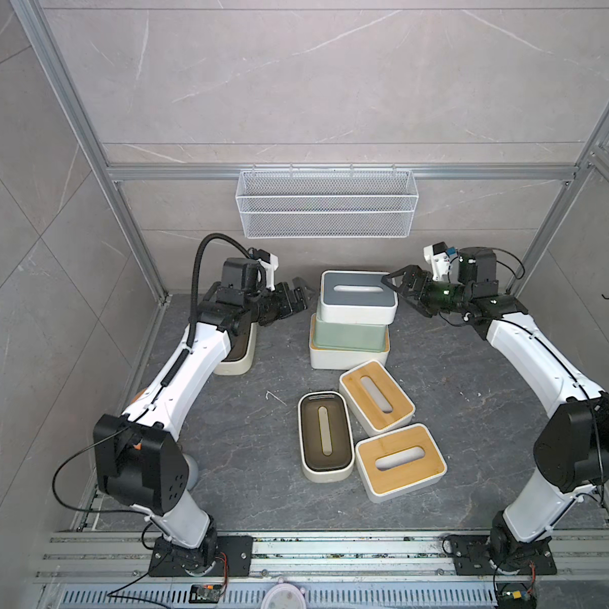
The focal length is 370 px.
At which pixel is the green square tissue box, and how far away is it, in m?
(344, 336), 1.049 m
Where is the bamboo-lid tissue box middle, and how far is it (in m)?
(368, 391), 0.975 m
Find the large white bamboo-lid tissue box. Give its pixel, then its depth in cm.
(329, 360), 99.5 cm
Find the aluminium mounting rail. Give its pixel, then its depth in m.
(105, 556), 0.764 m
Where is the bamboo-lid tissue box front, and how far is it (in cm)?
(391, 464), 85.7 cm
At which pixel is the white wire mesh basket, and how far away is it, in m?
(286, 209), 1.024 m
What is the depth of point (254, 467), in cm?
87.2
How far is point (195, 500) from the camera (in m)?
0.82
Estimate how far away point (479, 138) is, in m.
0.89
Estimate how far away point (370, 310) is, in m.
0.87
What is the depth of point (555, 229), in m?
1.06
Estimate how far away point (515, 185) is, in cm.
98.5
